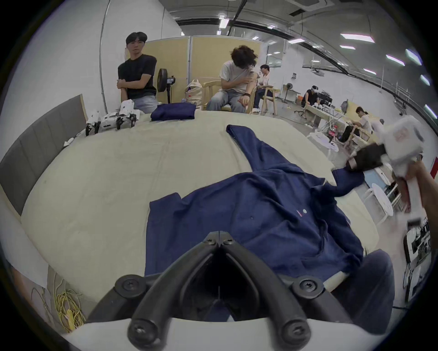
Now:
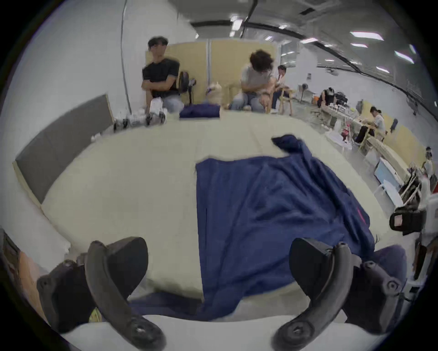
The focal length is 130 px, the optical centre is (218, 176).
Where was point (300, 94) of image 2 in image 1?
[284, 93]
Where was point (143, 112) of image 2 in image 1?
[114, 114]
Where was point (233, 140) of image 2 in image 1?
[204, 146]
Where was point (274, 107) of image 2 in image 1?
[256, 107]
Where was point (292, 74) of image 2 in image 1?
[276, 74]
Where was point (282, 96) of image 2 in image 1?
[266, 96]
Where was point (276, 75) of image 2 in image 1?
[257, 72]
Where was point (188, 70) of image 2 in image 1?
[167, 67]
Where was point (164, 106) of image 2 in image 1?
[136, 107]
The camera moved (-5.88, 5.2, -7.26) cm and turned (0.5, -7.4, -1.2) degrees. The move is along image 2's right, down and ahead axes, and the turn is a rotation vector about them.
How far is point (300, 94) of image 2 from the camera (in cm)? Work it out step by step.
Same point in image 1: (284, 93)
Lens distortion: too large to triangulate
Depth by eye ≈ 516.2 cm
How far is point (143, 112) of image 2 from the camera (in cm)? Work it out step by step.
Same point in image 1: (114, 114)
Lens distortion: too large to triangulate
Depth by eye ≈ 87.7 cm
